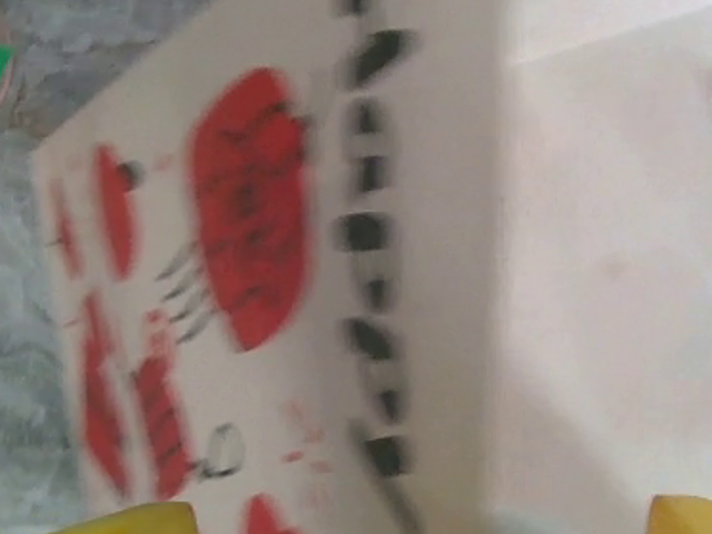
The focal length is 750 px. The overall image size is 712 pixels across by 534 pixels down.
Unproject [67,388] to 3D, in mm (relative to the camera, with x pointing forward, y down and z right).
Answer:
(334, 53, -125)

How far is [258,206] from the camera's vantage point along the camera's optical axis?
0.297ft

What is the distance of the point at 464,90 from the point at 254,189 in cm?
3.6

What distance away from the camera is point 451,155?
6.5cm

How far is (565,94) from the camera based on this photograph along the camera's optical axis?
0.482ft

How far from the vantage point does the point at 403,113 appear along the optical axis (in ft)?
0.225

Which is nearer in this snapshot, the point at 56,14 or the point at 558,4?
the point at 558,4

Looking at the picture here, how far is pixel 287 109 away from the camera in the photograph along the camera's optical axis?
84 mm

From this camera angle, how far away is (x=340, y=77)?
0.076 meters

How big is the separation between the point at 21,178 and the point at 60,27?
7.0 cm

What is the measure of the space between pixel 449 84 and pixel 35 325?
1.016ft

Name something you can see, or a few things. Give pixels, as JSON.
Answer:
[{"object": "paper bag", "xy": [552, 182]}]

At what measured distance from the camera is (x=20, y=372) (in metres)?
0.332

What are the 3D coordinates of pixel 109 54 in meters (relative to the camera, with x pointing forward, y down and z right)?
(0.346, -0.097, -0.111)

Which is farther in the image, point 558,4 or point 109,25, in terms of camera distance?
point 109,25

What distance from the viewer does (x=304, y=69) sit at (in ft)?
0.265

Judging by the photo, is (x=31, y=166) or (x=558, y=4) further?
(x=31, y=166)

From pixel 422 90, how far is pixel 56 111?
31.2 centimetres
